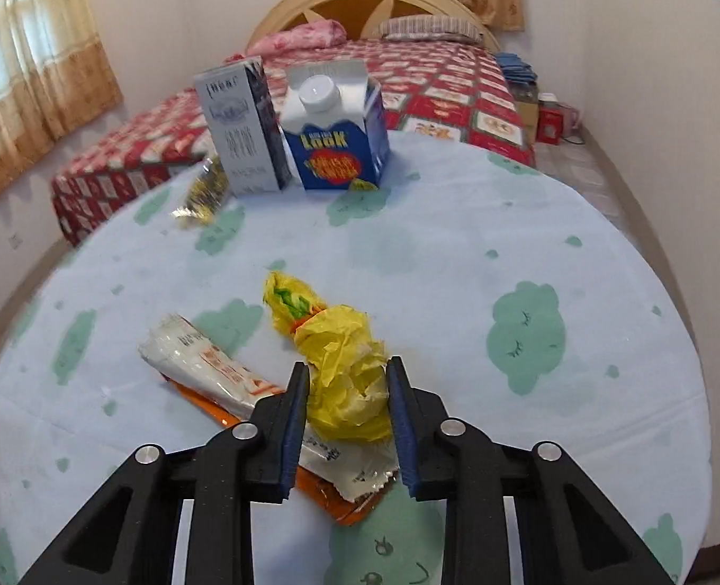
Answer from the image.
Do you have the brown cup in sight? no
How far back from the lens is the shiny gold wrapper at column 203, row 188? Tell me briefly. About 30.0 cm from the camera.
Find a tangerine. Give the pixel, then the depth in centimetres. I can't see the tangerine here.
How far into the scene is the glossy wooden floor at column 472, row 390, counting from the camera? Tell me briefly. I don't see the glossy wooden floor anywhere in the frame.
